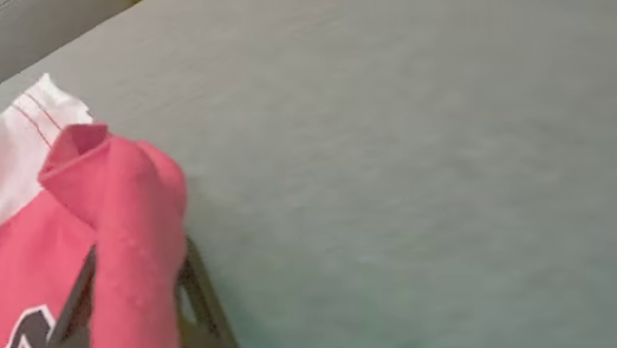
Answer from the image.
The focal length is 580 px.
Q1. Please tell me the depth of the surface at (479,115) as seen from the camera. Report lengths in inches. Answer in JSON.
A1. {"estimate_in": 7.9}

Q2. i need the depth for the surface at (476,314)
Report lengths in inches. Answer in JSON.
A2. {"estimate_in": 6.0}

Q3. Give the 3D distance separating the surface at (317,284) and the surface at (502,47). Report lengths in inches. Answer in JSON.
A3. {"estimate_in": 4.5}

Q4. How far from the camera would you say the surface at (390,263) is? Report lengths in inches. Answer in JSON.
A4. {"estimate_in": 6.4}

Q5. Length of the straight line joining the surface at (479,115) and the surface at (564,32)? Report lengths in inches. Answer in JSON.
A5. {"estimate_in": 2.1}

